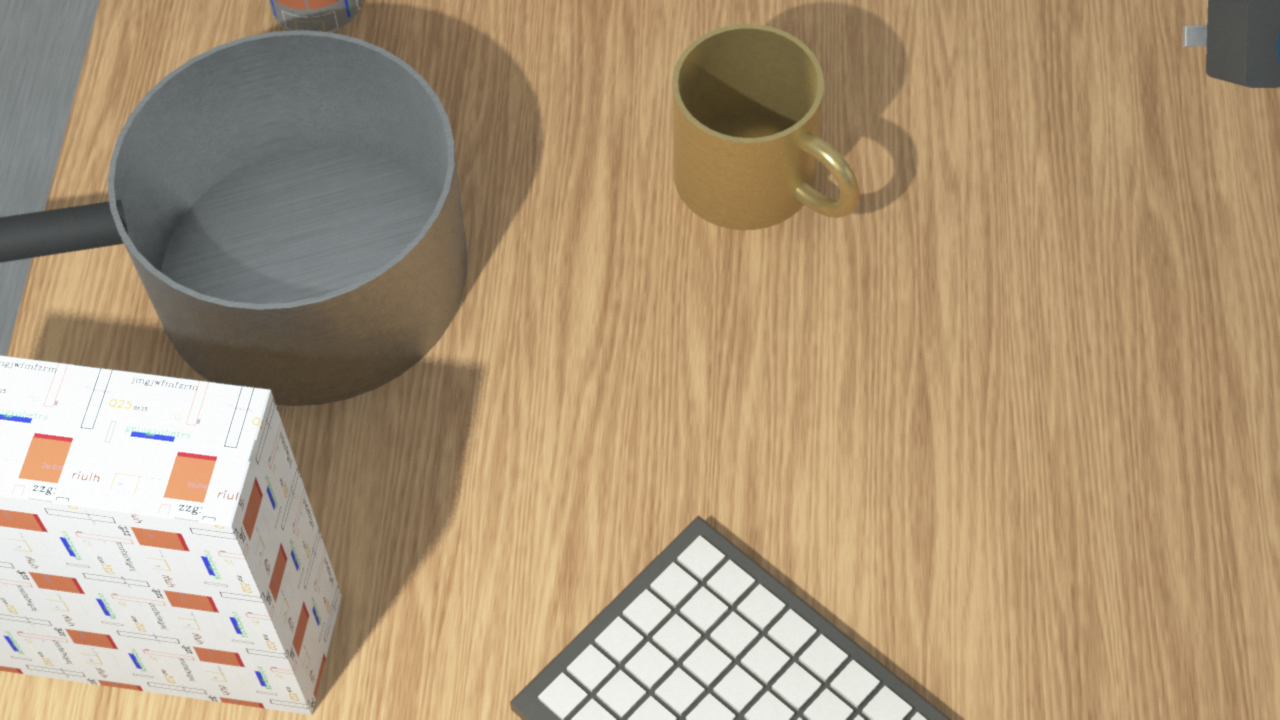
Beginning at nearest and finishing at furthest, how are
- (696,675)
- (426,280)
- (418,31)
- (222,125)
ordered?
1. (696,675)
2. (426,280)
3. (222,125)
4. (418,31)

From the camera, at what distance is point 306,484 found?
1.015m

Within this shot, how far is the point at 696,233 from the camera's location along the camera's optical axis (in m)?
1.089

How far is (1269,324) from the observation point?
1.052 meters

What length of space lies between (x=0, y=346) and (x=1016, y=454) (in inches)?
49.51

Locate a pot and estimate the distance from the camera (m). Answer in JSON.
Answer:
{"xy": [283, 215], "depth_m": 1.096}

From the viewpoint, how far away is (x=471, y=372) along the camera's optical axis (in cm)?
104.7

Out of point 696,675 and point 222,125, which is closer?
point 696,675

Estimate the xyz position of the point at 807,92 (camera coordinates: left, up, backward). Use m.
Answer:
(-0.088, 0.141, -1.076)

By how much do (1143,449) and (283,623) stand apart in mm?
432

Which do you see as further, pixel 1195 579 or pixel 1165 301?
pixel 1165 301

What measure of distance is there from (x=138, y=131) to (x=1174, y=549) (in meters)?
0.552

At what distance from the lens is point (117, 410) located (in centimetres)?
81.1

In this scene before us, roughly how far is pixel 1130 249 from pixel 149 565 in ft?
1.774

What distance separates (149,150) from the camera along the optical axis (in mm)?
1042

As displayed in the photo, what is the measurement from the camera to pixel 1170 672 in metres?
0.954

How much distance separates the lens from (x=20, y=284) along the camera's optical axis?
79.34 inches

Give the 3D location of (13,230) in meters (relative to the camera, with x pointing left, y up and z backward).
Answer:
(0.299, 0.062, -0.973)
